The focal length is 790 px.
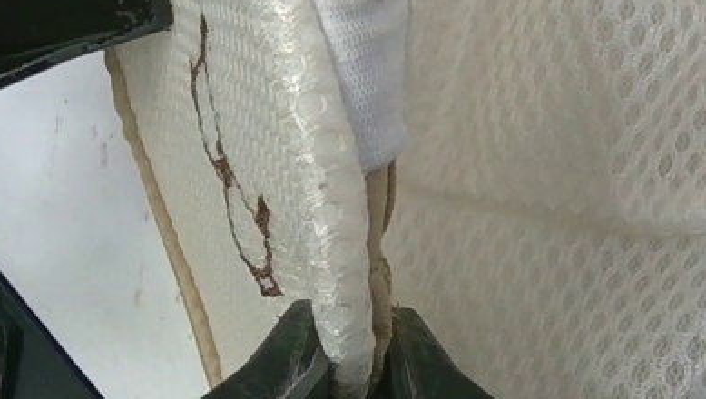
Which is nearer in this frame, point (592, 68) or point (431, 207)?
point (592, 68)

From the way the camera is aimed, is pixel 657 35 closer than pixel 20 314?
Yes

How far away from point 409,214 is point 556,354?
58 mm

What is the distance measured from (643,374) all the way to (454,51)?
0.295ft

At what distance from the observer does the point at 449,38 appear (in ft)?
0.65

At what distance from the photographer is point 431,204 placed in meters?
0.21

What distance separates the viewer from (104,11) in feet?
0.62

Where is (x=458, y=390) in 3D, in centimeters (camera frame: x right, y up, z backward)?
(1.3, -2.4, -9.8)

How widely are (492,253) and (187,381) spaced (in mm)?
162

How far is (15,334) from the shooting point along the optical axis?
45.0 cm

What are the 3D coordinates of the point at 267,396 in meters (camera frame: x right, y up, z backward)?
(-0.010, -0.024, -0.097)

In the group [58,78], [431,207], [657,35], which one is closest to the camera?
[657,35]

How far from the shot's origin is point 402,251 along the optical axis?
0.21 metres

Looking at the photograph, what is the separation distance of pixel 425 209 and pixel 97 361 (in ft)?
0.75

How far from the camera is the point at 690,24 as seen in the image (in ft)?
0.51

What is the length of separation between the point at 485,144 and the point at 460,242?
2.5 cm

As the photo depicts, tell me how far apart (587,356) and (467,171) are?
0.182ft

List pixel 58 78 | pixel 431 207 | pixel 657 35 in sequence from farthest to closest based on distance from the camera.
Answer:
pixel 58 78
pixel 431 207
pixel 657 35

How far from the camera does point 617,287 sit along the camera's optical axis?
0.535ft

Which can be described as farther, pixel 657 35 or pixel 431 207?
pixel 431 207

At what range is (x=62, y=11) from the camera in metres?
0.19

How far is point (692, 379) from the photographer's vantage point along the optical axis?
0.488ft

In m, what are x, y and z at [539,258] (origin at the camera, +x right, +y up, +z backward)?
(0.043, -0.014, -0.179)
